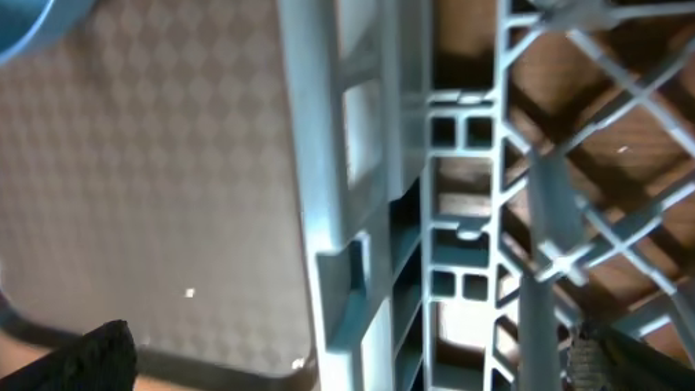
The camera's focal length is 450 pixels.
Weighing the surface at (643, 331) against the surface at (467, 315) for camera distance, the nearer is the surface at (643, 331).
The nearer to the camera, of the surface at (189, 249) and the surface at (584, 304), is the surface at (584, 304).
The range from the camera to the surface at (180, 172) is two hundred forty-three millimetres.
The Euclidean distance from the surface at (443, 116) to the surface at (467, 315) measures ninety-eight millimetres.
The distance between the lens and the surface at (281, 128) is two hundred twelve millimetres.
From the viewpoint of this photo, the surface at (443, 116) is one hundred seventy-two millimetres away.
